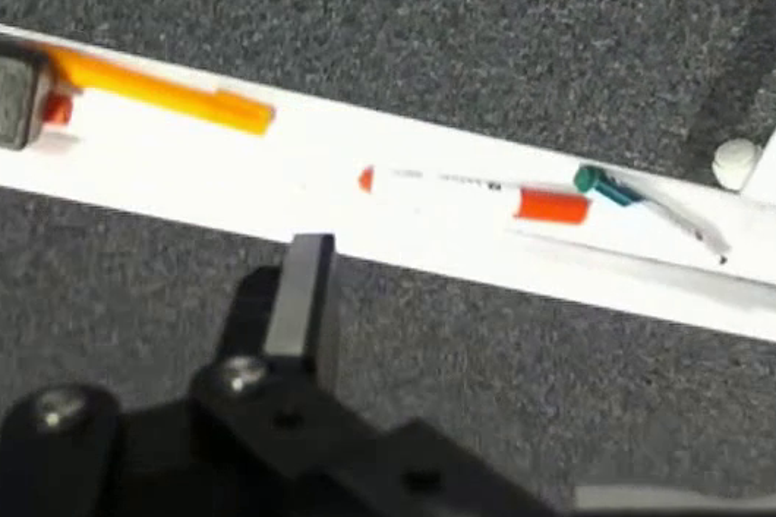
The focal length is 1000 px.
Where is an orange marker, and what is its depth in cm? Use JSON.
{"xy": [413, 188], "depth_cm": 58.9}
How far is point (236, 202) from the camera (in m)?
0.590
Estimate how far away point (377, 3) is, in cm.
139.3
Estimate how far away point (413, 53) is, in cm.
143.7
